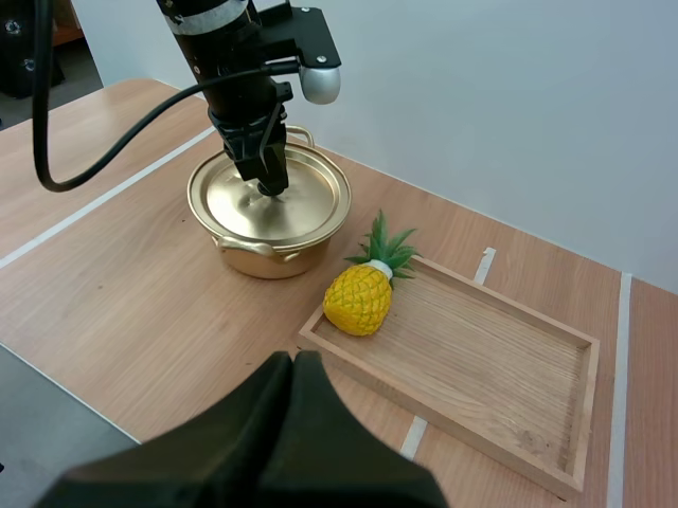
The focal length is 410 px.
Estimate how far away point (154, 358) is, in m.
0.375
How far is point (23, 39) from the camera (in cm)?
168.5
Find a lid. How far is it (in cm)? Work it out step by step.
Location: (295, 219)
Endpoints: (193, 211), (348, 187)
Apparent size = √((348 − 193)² + (211 − 187)²) = 157 px
Real size ≈ 16.4 cm
Depth = focal length × real size ÷ apparent size = 410 × 16.4 ÷ 157 = 42.8 cm
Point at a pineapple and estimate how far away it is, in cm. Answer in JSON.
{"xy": [356, 302], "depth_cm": 36.5}
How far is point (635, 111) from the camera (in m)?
0.405
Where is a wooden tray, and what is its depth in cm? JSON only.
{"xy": [479, 364], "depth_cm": 39.8}
